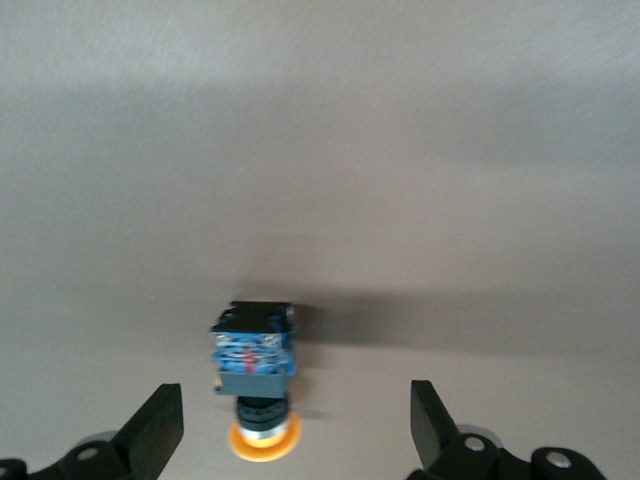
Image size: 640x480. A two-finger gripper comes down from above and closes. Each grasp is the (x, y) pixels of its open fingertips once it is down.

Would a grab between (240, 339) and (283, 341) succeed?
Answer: No

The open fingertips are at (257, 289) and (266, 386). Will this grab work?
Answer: Yes

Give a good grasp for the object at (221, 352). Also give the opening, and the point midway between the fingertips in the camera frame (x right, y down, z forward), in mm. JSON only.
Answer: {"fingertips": [[209, 337], [316, 343]], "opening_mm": 58, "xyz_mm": [-32, 50, 203]}

